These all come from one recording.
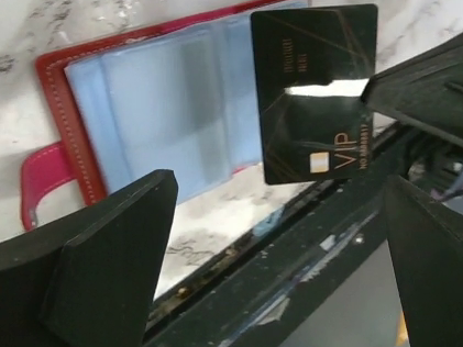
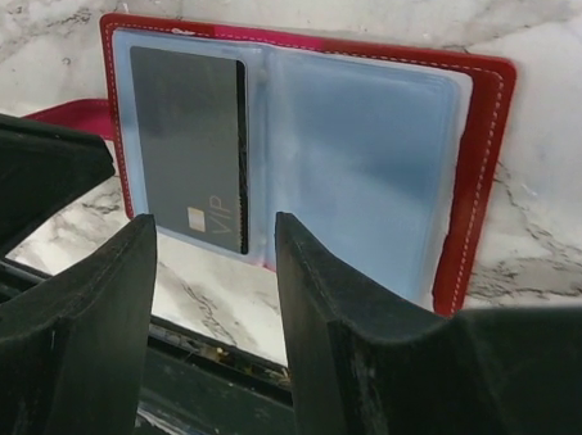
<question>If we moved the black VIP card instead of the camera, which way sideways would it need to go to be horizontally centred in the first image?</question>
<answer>left</answer>
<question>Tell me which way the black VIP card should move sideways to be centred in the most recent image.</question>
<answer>right</answer>
